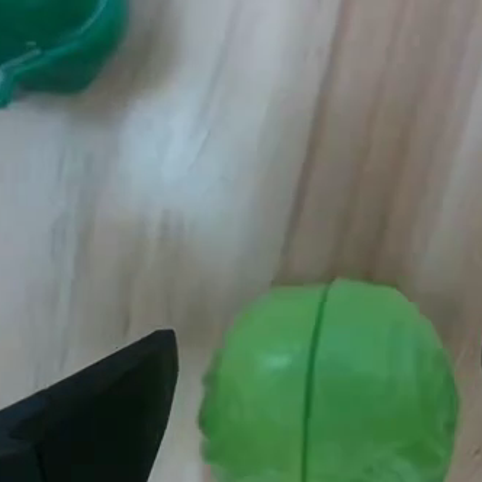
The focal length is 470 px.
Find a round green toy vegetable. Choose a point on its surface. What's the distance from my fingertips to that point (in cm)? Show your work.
Where the fingertips would meet: pixel (328, 348), depth: about 11.0 cm
Round green toy vegetable: pixel (330, 411), depth: about 8.4 cm
Forward = object depth - fingertip depth = 8.4 - 11.0 = -2.6 cm
Right of the fingertips: about -0.2 cm
Down from the fingertips: about 0.7 cm
Distance = sqrt(forward^2 + right^2 + down^2) = sqrt((-2.6)^2 + (-0.2)^2 + 0.7^2) = 2.7 cm
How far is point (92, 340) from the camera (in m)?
0.116
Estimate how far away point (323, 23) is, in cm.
10.1
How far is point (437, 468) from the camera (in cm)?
8.9
